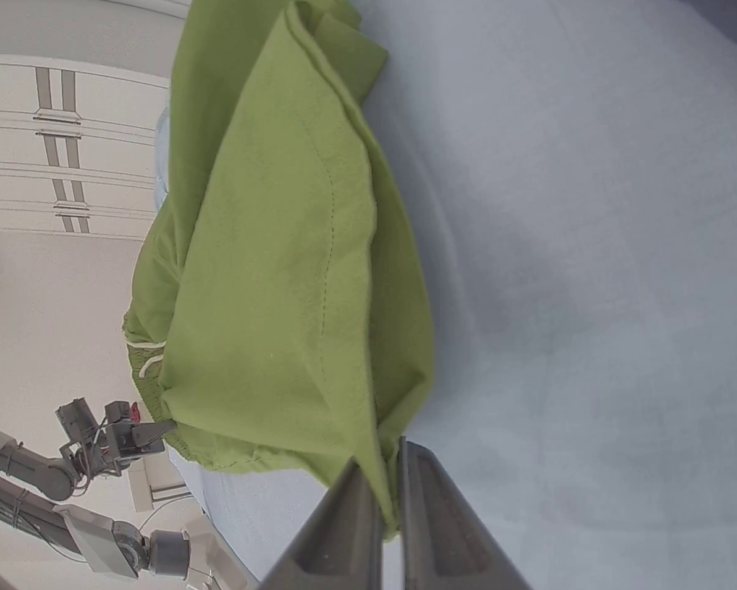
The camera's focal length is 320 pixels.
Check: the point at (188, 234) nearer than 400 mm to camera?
Yes
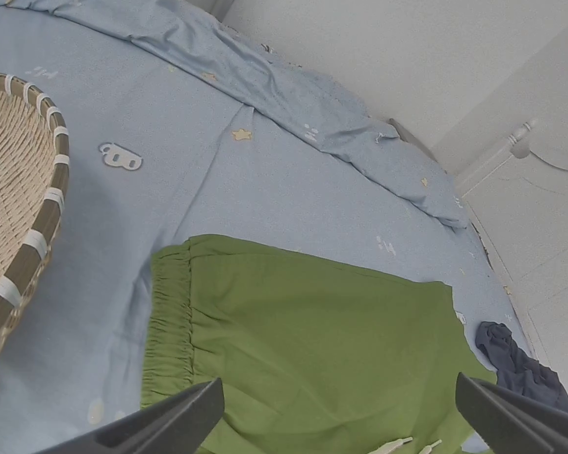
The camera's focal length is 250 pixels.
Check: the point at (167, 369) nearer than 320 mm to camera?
Yes
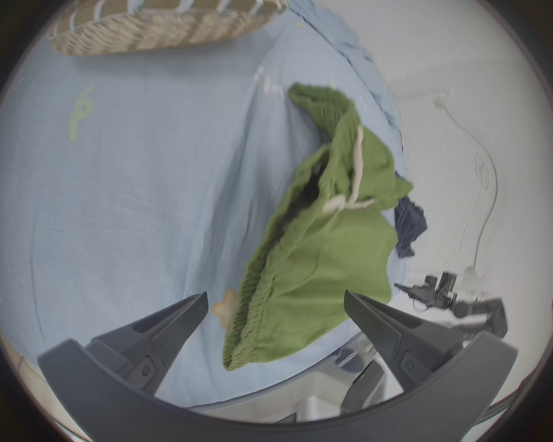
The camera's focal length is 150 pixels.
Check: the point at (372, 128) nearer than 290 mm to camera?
No
